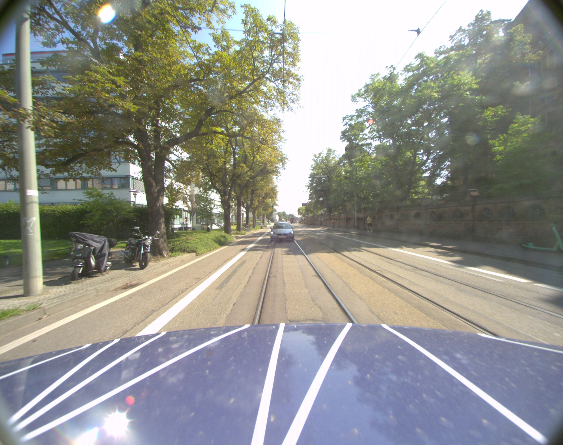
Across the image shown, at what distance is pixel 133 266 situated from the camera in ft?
25.1

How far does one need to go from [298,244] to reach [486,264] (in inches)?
353

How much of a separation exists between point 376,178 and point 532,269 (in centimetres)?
1428

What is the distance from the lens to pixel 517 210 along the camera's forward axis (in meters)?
8.81

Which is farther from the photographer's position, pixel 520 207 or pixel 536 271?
pixel 520 207

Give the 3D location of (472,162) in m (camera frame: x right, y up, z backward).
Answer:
(16.28, 5.35, -16.96)

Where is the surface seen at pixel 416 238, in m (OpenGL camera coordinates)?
(9.73, -1.01, -14.41)

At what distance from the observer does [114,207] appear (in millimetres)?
13568

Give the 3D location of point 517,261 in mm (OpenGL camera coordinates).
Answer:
(8226, -1273, -6931)

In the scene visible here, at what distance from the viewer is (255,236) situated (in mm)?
21482

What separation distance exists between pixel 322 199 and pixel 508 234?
49079mm

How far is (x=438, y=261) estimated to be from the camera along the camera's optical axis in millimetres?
7630

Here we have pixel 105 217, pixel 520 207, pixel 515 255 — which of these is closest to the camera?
pixel 515 255

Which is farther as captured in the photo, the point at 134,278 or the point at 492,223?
the point at 492,223

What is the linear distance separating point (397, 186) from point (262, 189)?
19879 mm

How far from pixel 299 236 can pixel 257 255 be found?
37.0 ft

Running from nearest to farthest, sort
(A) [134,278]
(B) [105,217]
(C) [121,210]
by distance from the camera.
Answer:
(A) [134,278]
(C) [121,210]
(B) [105,217]

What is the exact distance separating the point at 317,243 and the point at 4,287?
539 inches

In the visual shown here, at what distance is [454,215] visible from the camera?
1213 cm

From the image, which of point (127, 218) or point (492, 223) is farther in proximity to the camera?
point (127, 218)

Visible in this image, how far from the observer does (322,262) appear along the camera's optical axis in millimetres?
7888

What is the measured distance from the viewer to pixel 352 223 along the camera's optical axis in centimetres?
2911

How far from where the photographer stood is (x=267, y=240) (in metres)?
16.7
